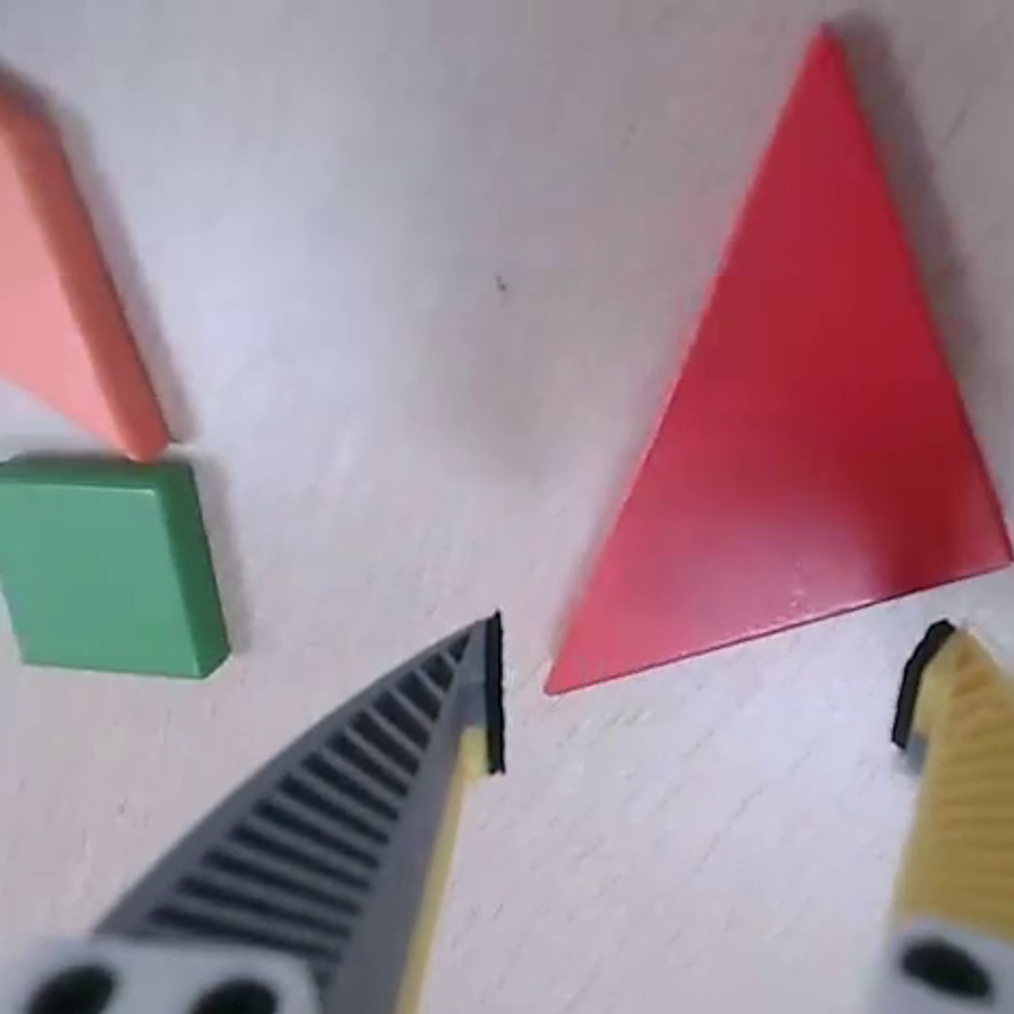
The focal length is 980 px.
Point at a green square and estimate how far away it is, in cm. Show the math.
Position in the image: (100, 566)
Edges: (77, 454), (123, 671)
Span in the image = √((123 - 77)² + (671 - 454)²) = 222 px
True span ≈ 3.7 cm
Distance = focal length × true span / span in the image = 980 × 3.7 / 222 = 16.3 cm
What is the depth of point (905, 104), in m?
0.115
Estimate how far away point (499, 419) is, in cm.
14.2
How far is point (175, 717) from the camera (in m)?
0.179
